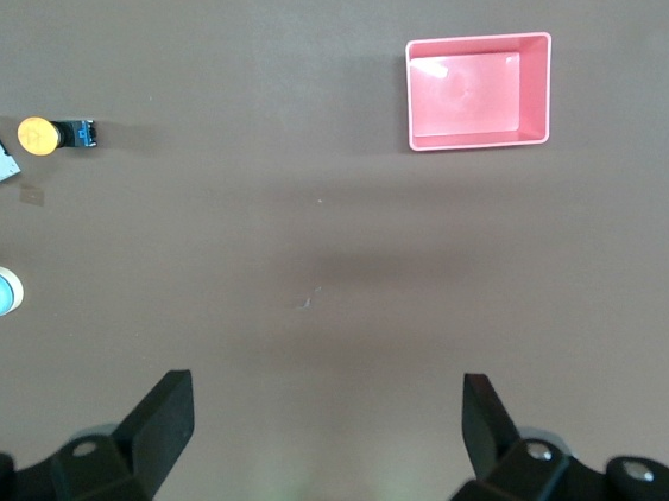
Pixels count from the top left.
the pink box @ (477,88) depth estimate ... 529 mm
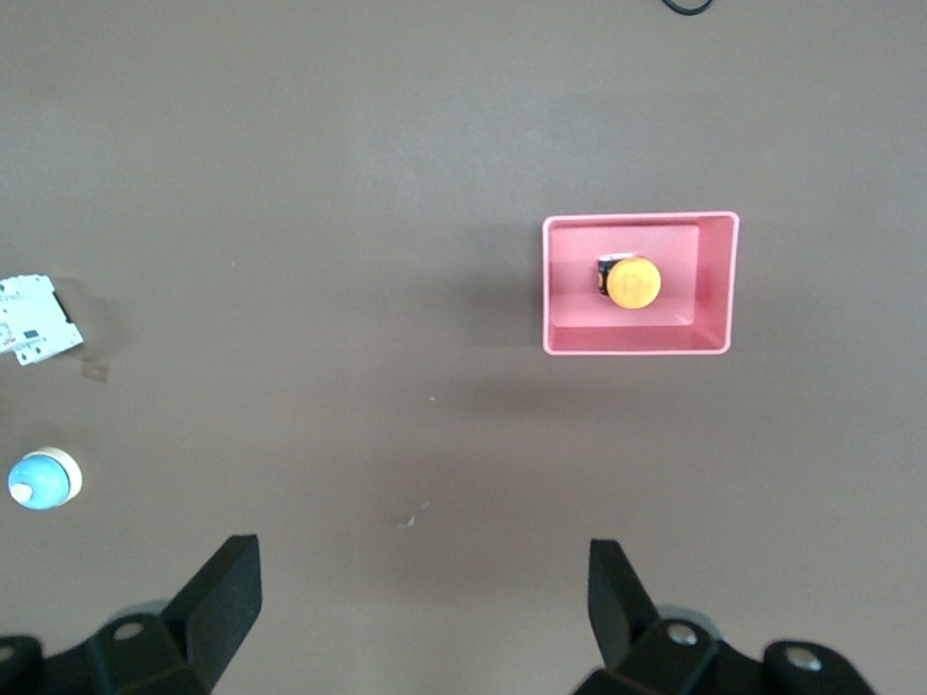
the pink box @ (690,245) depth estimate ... 487 mm
